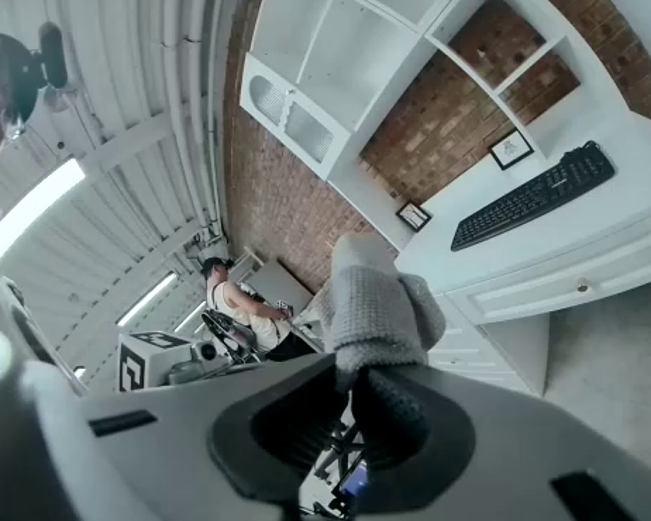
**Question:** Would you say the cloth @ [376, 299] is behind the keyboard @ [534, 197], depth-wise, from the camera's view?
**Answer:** No

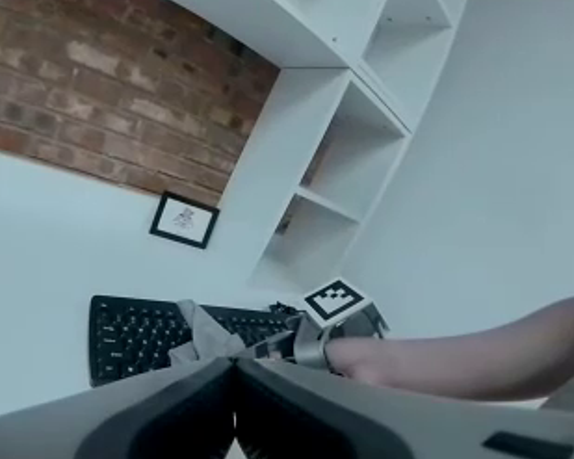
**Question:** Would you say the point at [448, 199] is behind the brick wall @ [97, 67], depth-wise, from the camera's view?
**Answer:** Yes

